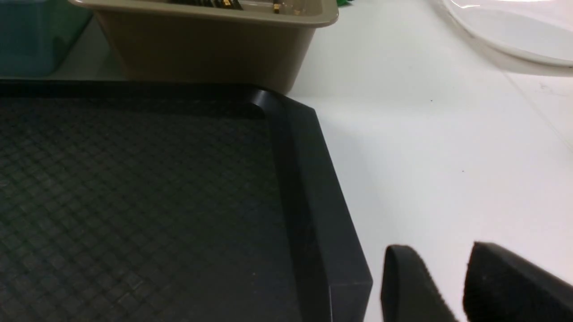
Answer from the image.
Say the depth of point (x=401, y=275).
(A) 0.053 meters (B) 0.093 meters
B

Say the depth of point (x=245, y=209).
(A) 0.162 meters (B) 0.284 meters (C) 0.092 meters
B

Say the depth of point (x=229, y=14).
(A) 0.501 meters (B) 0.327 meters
B

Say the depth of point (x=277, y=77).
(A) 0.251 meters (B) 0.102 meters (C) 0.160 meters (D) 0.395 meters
D

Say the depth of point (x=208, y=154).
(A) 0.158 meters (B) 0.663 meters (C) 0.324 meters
C

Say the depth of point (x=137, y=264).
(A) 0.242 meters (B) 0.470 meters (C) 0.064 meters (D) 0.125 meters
A

